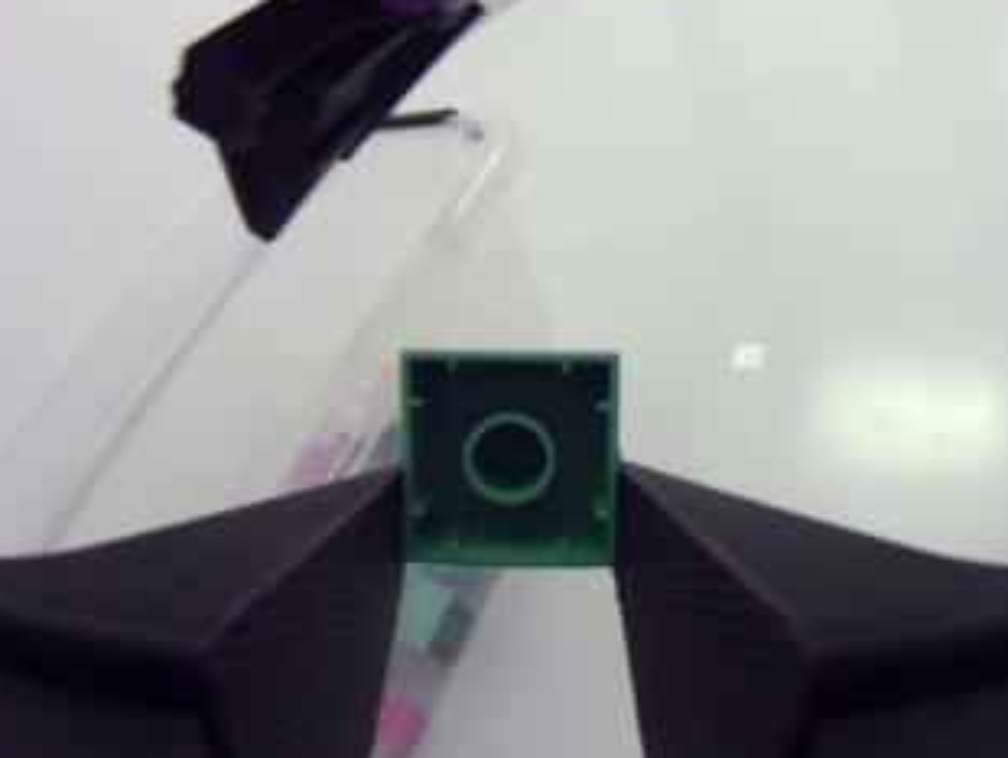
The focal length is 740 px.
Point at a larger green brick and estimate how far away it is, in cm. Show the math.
Position in the image: (505, 411)
Endpoints: (404, 458), (616, 458)
Apparent size = 616 - 404 = 212 px
True size ~ 3.1 cm
Distance = focal length * true size / apparent size = 740 * 3.1 / 212 = 10.8 cm
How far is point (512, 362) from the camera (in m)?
0.108
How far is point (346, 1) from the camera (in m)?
0.184
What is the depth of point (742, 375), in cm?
37.4
